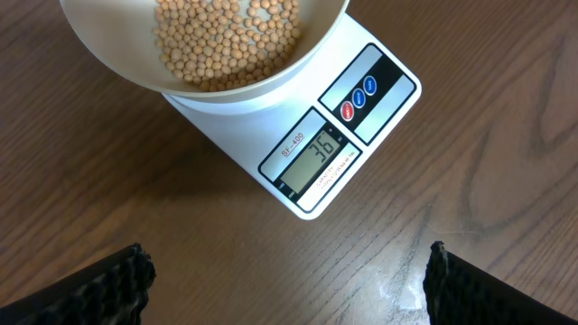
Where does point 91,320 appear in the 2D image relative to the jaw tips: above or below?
below
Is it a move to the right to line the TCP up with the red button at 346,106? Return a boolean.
true
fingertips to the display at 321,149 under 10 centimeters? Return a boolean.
false
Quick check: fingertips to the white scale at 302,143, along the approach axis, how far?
15 centimeters
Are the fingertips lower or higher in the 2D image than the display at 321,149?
lower
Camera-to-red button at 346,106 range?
24 centimeters
